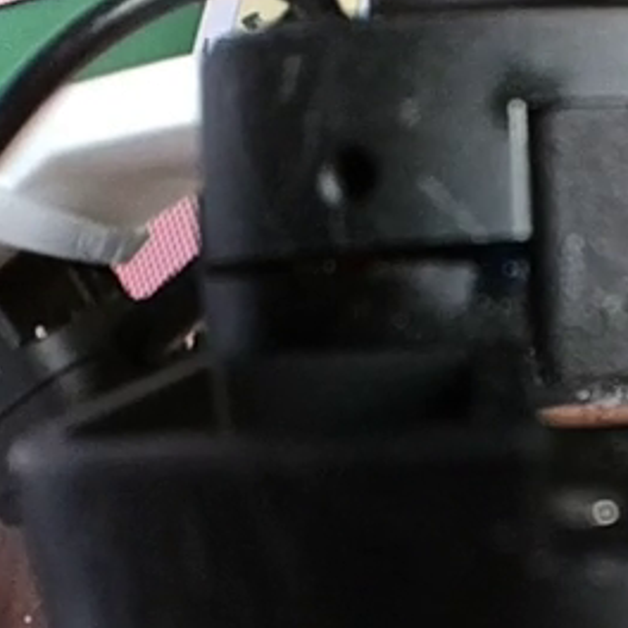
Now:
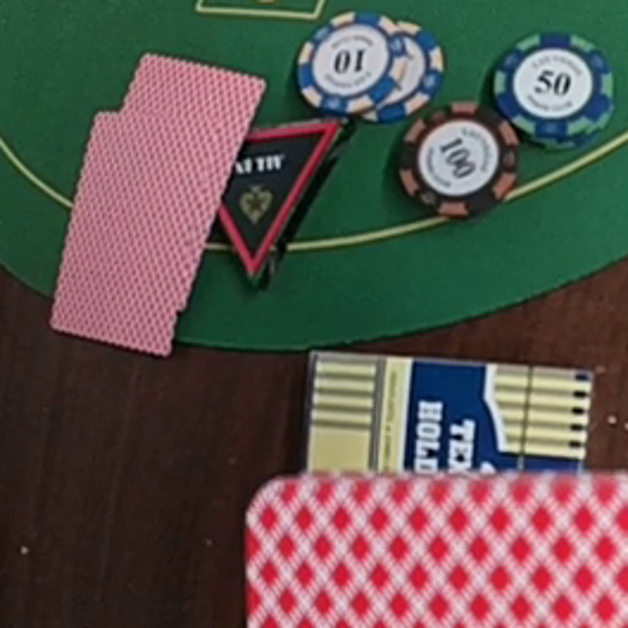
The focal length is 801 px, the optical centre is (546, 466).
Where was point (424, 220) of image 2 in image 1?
hidden
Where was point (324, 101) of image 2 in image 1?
hidden
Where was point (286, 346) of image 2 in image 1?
hidden
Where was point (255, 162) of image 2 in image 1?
hidden
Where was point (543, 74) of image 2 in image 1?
hidden
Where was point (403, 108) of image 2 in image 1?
hidden
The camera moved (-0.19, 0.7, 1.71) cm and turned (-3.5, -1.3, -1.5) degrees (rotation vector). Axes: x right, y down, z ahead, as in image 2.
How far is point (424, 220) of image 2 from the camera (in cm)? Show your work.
Same point in image 1: hidden, so can't triangulate
Estimated depth ~ 26.3 cm
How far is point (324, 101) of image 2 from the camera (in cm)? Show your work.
Same point in image 1: hidden, so can't triangulate
Estimated depth ~ 25.0 cm
